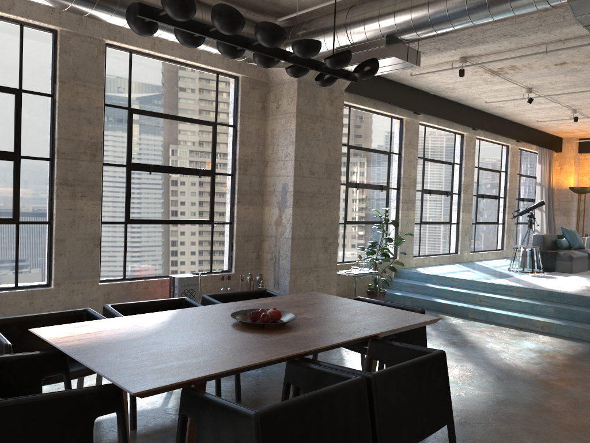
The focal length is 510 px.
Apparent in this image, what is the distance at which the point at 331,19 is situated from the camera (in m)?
5.39

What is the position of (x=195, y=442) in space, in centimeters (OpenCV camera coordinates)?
(-51, 112, 259)

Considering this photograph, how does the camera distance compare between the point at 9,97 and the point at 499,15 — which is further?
the point at 9,97

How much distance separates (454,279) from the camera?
27.3 feet

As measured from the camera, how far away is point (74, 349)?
8.57ft

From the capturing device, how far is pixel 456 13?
14.5 ft

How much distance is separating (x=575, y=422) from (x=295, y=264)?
3603 millimetres

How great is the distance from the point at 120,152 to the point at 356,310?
3225 mm

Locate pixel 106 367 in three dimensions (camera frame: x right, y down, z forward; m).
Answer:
(-0.87, 0.67, 2.37)

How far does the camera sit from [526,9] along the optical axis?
4.12 metres

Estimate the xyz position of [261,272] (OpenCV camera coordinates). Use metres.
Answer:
(-0.46, 0.69, 6.94)

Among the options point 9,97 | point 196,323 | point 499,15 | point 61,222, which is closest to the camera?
point 196,323

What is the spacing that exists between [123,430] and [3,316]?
3096 millimetres

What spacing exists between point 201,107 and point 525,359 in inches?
183

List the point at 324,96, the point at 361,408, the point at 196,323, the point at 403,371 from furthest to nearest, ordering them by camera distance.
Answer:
the point at 324,96
the point at 196,323
the point at 403,371
the point at 361,408

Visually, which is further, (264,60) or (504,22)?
(504,22)

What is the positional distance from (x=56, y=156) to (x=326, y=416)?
4025 millimetres

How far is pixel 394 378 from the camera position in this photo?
101 inches

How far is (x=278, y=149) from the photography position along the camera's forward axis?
264 inches

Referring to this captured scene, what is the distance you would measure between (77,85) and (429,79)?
5.50 metres

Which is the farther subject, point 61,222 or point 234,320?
point 61,222

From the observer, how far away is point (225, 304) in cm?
390

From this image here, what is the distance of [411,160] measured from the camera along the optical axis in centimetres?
935
